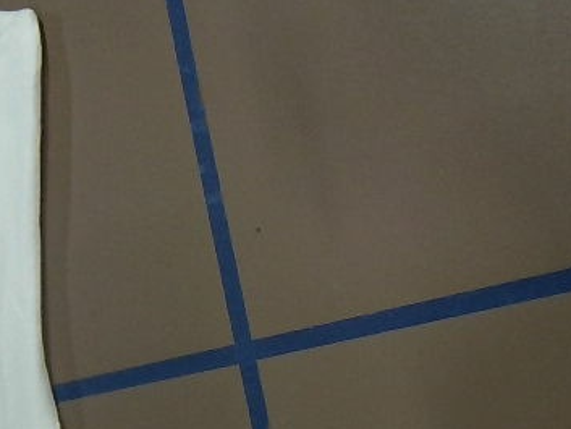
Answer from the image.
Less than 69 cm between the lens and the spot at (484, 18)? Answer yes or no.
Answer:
yes
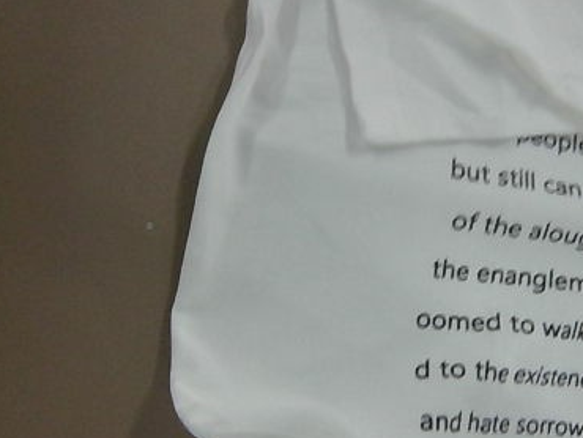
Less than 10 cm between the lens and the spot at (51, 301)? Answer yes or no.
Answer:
no
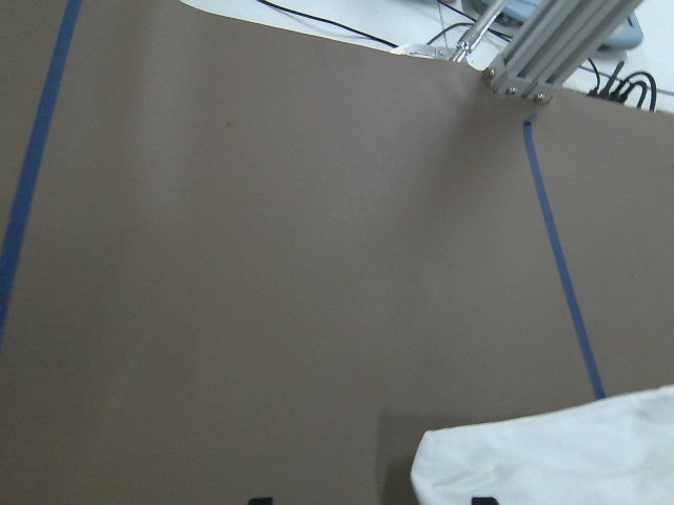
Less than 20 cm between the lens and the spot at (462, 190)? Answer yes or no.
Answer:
no
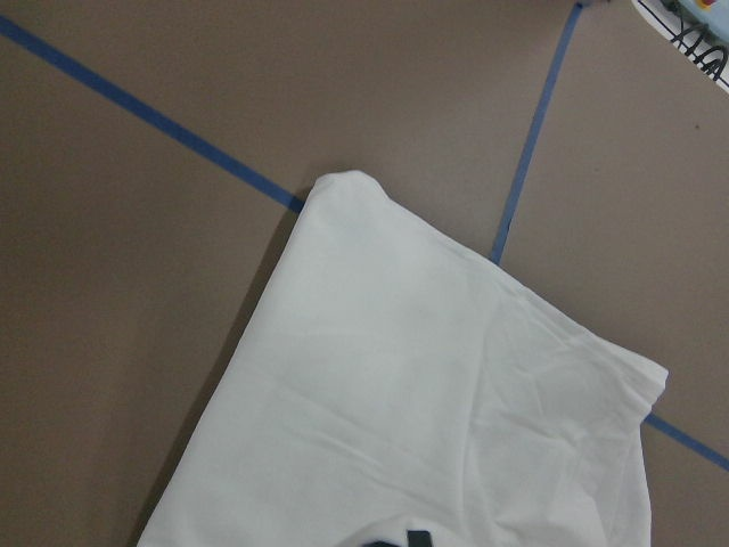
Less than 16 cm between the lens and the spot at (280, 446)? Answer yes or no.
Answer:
no
